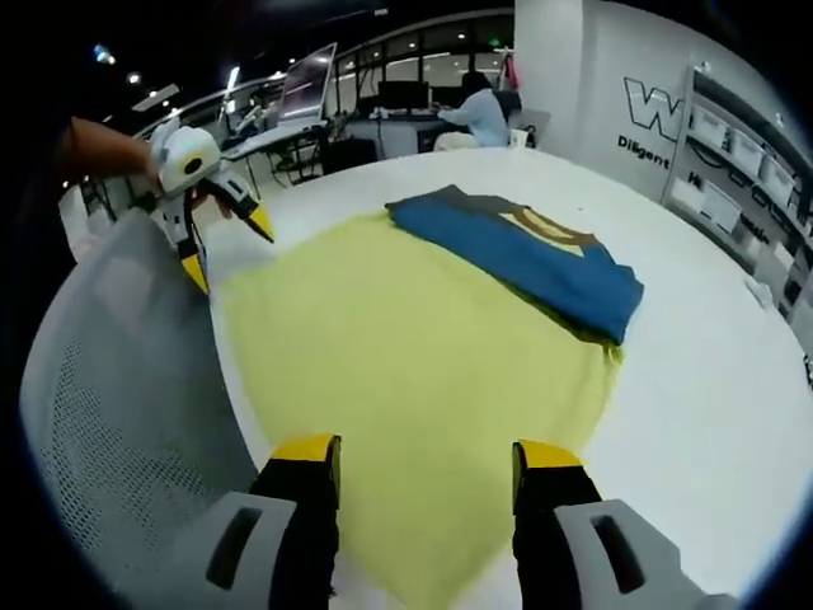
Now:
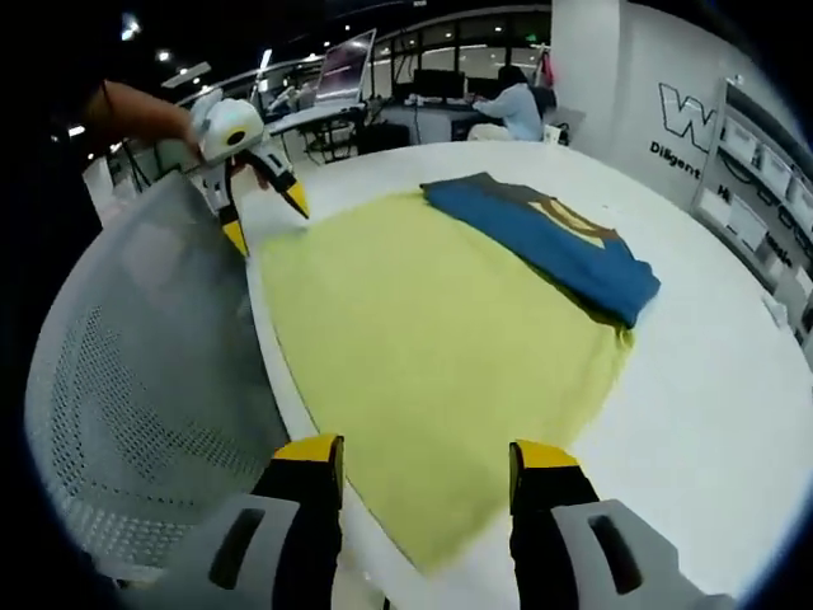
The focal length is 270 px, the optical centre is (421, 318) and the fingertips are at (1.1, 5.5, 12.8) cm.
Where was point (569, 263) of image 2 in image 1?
[547, 277]
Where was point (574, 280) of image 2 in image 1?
[554, 296]
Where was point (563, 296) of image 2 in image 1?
[544, 316]
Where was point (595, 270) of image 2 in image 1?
[575, 281]
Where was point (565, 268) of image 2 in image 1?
[544, 284]
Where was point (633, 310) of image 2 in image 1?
[619, 324]
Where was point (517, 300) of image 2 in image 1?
[495, 326]
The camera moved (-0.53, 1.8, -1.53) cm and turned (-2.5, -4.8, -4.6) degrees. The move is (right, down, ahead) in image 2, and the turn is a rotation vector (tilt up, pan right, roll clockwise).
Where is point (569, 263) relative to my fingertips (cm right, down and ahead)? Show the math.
Same point in image 1: (547, 277)
Lens distortion: too large to triangulate
Depth by eye ~ 26.1 cm
Right of the camera ~ 16.4 cm
Down from the camera ~ -6.0 cm
From the fingertips = (right, down, depth) - fingertips = (16.4, -6.0, 26.1) - (1.1, 5.5, 12.8) = (15.3, -11.5, 13.3) cm
If I closed now, would that point be between the fingertips? no
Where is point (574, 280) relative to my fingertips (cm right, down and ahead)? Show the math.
Same point in image 1: (554, 296)
Lens distortion: too large to triangulate
Depth by eye ~ 24.0 cm
Right of the camera ~ 15.6 cm
Down from the camera ~ -3.9 cm
From the fingertips = (right, down, depth) - fingertips = (15.6, -3.9, 24.0) - (1.1, 5.5, 12.8) = (14.5, -9.4, 11.2) cm
If I closed now, would that point be between the fingertips? no
